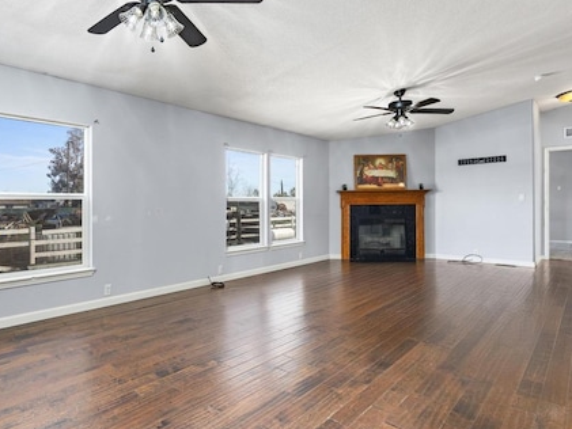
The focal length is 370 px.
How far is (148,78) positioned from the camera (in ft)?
12.9

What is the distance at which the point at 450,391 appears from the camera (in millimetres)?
2557

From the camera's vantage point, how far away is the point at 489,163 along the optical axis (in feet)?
25.7

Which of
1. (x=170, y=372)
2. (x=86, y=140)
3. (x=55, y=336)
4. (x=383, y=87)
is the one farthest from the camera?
(x=383, y=87)

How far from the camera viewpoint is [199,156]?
5409 millimetres

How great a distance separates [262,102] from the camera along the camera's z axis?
5.29m

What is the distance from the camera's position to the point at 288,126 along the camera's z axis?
23.0ft

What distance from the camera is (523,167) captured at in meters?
7.47

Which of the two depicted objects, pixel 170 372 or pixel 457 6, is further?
pixel 457 6

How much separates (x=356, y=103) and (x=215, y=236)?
9.71 ft

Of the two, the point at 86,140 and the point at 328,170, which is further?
the point at 328,170

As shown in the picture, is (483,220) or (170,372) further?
(483,220)

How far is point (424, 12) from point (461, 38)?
84 cm

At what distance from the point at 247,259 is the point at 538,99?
19.2 feet

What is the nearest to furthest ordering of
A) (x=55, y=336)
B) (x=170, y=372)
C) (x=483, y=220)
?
(x=170, y=372)
(x=55, y=336)
(x=483, y=220)

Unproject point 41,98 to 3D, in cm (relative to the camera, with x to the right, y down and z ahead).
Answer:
(-264, -126, 361)

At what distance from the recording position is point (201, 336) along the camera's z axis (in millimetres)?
3355

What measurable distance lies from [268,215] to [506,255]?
4556 millimetres

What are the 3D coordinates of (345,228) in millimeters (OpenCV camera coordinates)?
(1231, 297, 8429)

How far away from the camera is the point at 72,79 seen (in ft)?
12.5

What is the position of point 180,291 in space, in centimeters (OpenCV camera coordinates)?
(-150, 107, 504)

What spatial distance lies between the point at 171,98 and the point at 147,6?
2.87m

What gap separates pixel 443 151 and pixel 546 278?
3116 mm
